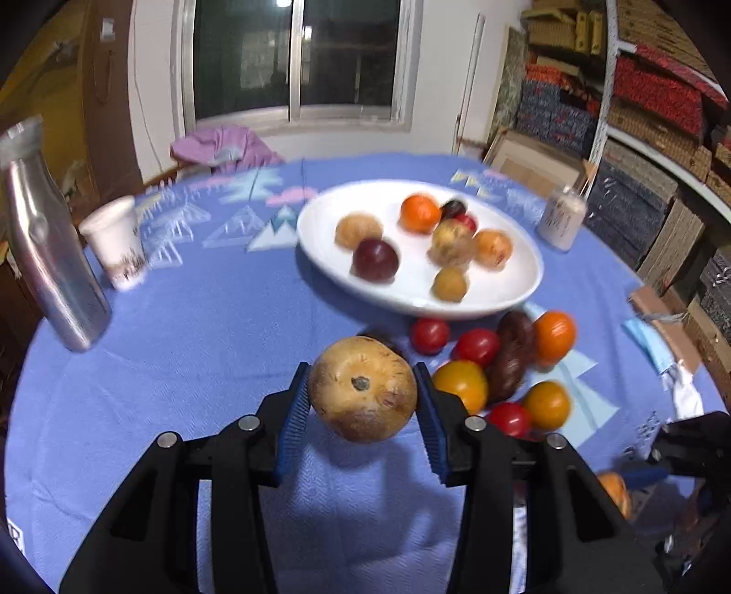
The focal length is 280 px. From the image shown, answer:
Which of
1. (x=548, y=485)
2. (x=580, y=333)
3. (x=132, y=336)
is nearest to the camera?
(x=548, y=485)

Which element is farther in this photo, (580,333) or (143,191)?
(143,191)

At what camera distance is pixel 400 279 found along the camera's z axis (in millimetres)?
251

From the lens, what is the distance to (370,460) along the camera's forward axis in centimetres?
14.4

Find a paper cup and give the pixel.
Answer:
(116, 244)

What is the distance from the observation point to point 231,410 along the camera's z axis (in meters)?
0.158

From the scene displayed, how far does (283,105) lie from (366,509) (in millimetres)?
1543

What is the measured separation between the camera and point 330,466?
0.140 meters

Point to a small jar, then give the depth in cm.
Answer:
(559,221), 32.2 cm

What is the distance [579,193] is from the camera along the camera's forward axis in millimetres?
880

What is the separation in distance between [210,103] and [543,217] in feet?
4.911

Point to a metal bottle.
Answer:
[50, 256]

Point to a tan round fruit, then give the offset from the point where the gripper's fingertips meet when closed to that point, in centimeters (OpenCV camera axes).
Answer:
(363, 388), offset (0.1, -0.2, -3.0)

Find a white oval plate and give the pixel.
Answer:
(502, 301)

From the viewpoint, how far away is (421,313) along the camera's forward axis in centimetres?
19.9

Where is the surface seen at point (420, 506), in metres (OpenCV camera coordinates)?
(0.033, 0.114, 0.123)

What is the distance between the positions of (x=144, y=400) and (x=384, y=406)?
6.94 inches

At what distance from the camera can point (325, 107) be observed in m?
1.180

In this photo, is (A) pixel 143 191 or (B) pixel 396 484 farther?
(A) pixel 143 191

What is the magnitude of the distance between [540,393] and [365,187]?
0.314 m

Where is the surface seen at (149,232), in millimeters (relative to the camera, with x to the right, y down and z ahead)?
(-308, -100, 315)

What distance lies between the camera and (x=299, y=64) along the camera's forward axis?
3.180ft
